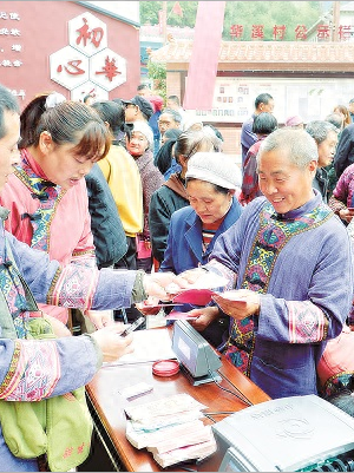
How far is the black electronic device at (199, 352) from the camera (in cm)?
193.6
